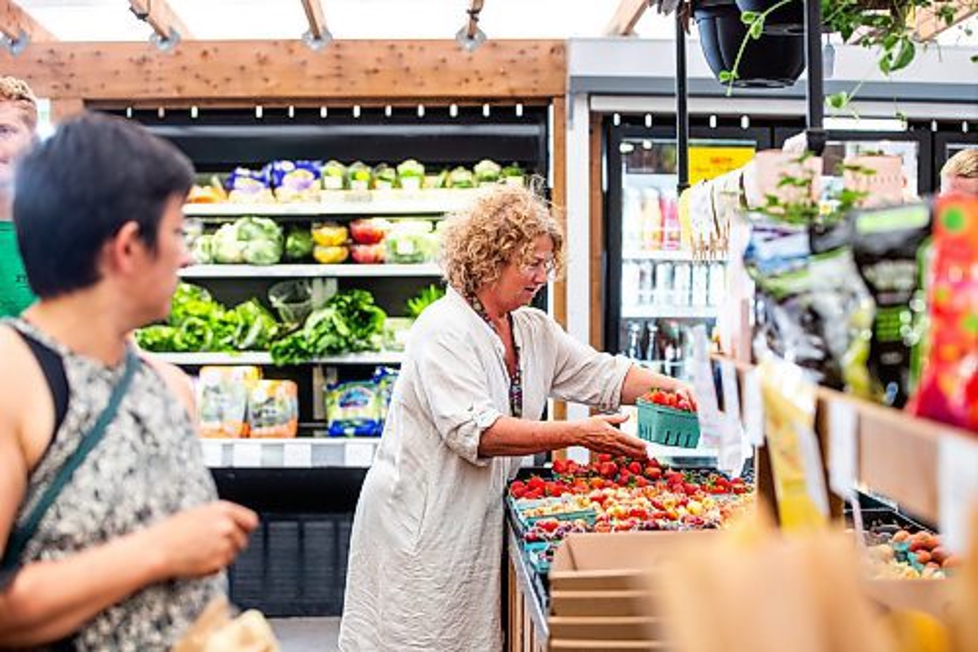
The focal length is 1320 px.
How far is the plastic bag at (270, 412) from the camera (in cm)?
621.5
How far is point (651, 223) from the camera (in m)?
6.410
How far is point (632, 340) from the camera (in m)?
6.402
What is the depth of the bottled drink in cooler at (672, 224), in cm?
639.5
